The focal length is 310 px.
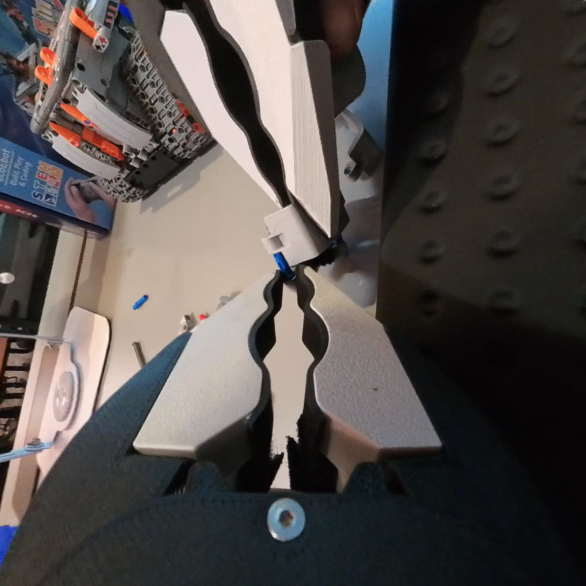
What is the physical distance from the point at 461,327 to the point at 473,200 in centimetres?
4.9

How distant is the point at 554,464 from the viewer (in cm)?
9.2

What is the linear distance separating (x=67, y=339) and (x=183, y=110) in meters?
0.369

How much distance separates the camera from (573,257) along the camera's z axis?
10.0cm

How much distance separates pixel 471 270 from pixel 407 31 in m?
0.126

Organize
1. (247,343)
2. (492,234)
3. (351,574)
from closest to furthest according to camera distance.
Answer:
(351,574) → (247,343) → (492,234)

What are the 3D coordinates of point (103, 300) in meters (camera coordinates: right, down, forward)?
(-0.246, 0.011, 0.399)

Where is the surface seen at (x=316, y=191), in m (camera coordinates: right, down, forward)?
(0.009, -0.038, 0.119)

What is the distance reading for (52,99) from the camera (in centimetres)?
24.2

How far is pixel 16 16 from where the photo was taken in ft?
1.172

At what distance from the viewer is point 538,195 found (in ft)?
0.358

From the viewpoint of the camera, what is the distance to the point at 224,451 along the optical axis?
6.5 centimetres

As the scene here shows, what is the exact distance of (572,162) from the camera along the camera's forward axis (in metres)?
0.105

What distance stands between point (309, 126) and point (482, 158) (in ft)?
0.229

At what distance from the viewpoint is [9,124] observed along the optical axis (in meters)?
0.347

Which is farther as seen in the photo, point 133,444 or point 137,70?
point 137,70

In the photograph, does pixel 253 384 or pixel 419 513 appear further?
pixel 253 384

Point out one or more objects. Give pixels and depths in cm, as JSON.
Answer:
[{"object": "little blue pin", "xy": [284, 263], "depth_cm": 14.0}]
